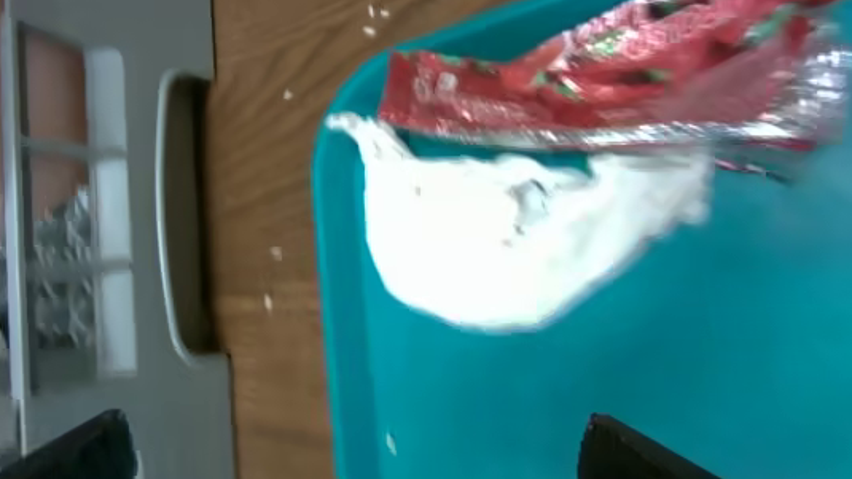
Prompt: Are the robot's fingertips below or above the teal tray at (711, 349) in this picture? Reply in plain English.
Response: The robot's fingertips appear below the teal tray at (711, 349) in the picture.

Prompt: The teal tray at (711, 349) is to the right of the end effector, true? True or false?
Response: true

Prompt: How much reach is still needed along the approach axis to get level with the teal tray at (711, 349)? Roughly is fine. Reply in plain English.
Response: The along-axis distance from the fingertips to the teal tray at (711, 349) works out to 6 cm.

